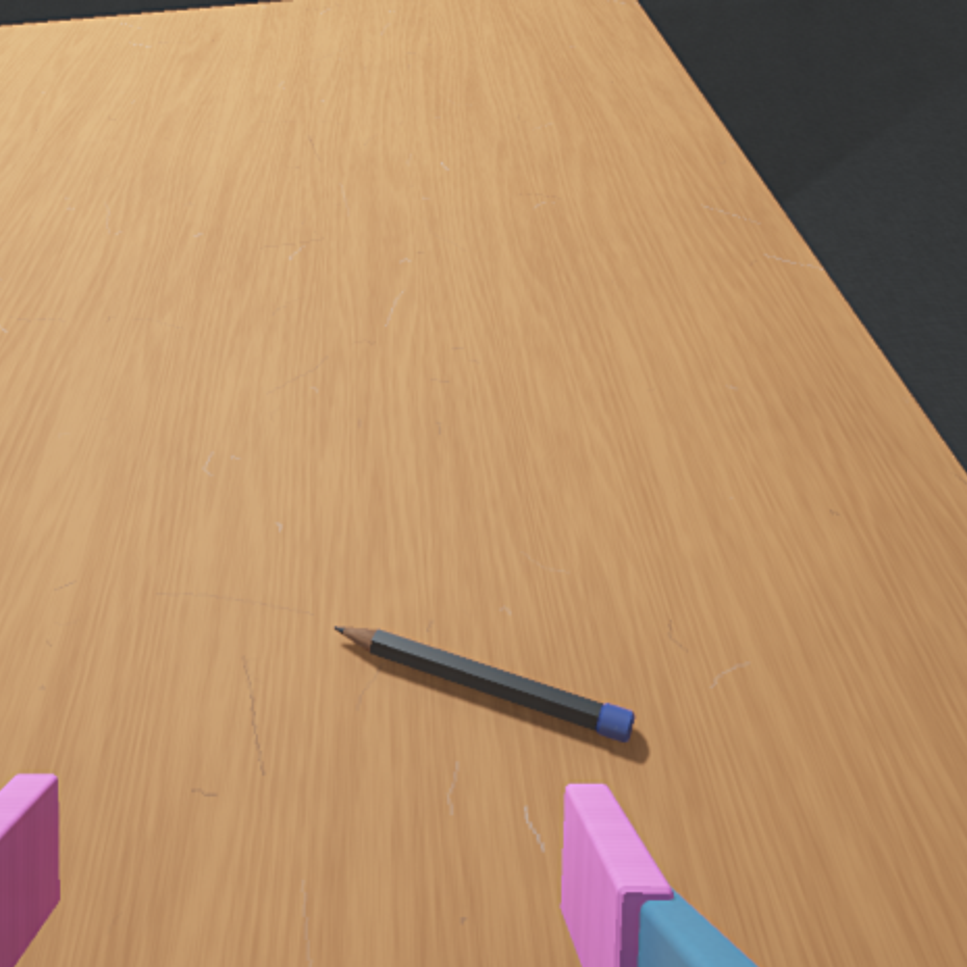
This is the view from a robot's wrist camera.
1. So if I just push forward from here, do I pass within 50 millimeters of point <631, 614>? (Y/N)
N
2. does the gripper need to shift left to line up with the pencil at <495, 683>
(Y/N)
N
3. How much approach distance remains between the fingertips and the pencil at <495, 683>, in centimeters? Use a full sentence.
Measured along the approach axis, the fingertips are short of the pencil at <495, 683> by 9.9 centimeters.
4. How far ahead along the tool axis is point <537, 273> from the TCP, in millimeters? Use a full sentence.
Depth-wise, along the approach, point <537, 273> lies in front of the fingers by 262 millimeters.
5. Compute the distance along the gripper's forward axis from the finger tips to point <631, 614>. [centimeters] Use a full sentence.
Only counting the approach direction, point <631, 614> is forward of the fingertip plane by 12.1 centimeters.
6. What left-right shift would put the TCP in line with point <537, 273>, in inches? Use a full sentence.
Lining my fingers up with point <537, 273> takes a sideways move of 3.2 inches right.
